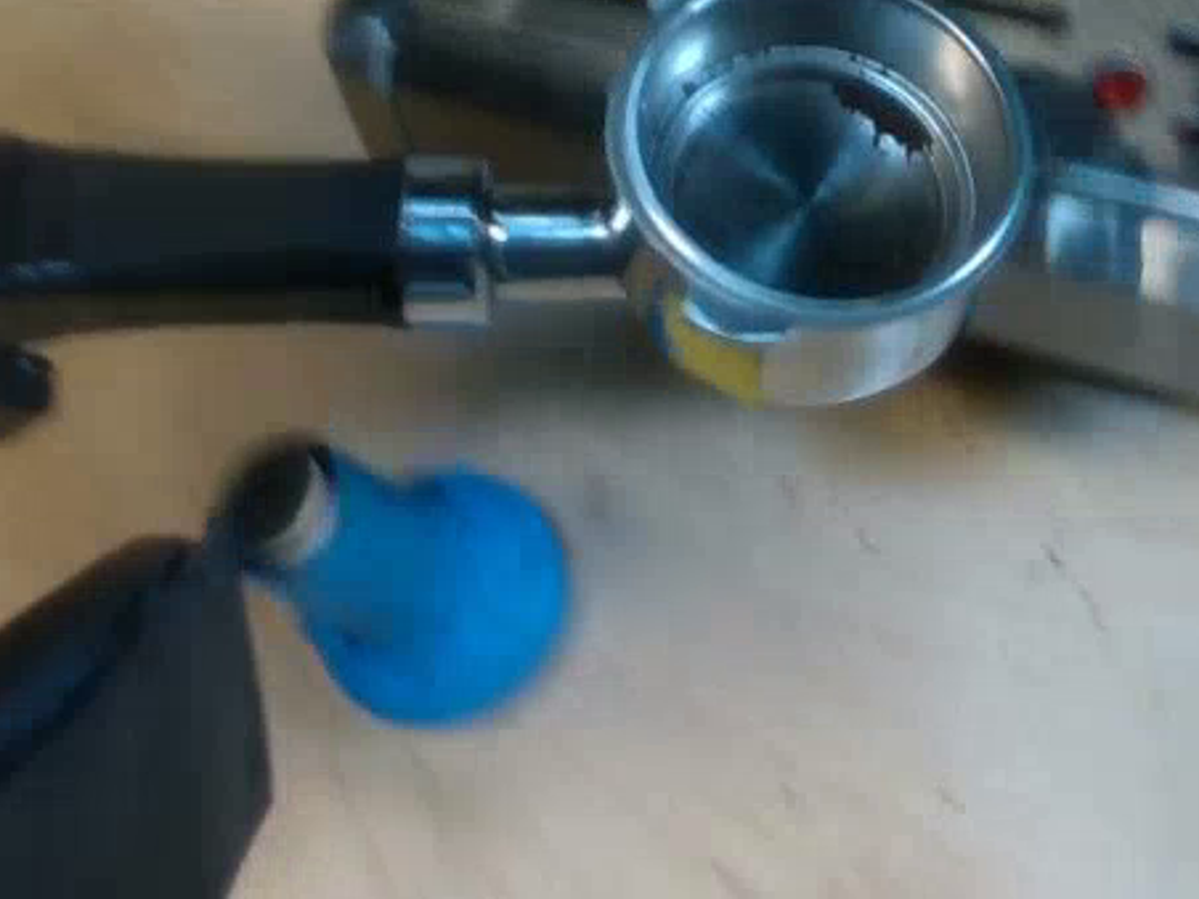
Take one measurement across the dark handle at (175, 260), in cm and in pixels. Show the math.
Actual size ≈ 2.4 cm
Edges: (175, 160), (175, 322)
Apparent size = 322 - 160 = 162 px
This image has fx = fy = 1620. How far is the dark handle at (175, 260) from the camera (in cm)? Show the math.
Depth = focal length × actual size / apparent size = 1620 × 2.4 / 162 = 24.0 cm
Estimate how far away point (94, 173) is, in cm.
24.5
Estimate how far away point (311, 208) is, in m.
0.242
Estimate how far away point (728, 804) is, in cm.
30.5
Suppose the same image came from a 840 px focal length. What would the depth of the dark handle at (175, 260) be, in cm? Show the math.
Depth = focal length × actual size / apparent size = 840 × 2.4 / 162 = 12.4 cm
